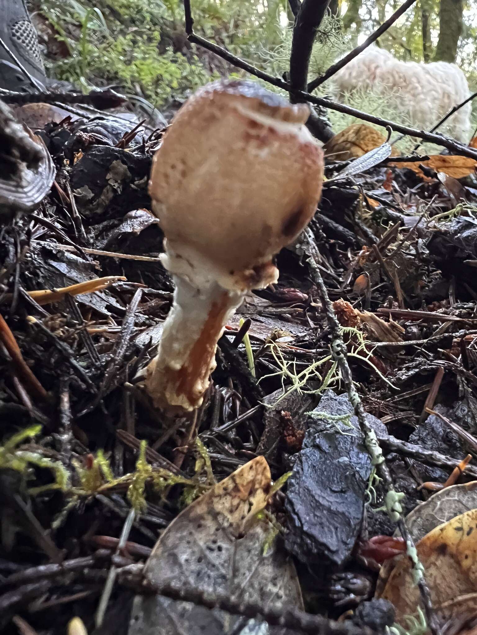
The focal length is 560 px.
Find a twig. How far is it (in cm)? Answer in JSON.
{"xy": [95, 251], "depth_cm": 20.1}
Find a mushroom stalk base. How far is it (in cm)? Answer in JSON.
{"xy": [189, 345], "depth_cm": 14.9}
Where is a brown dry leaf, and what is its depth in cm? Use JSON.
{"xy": [354, 143], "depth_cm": 33.6}
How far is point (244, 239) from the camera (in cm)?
12.4
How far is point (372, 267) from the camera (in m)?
0.25
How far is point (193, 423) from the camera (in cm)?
16.1
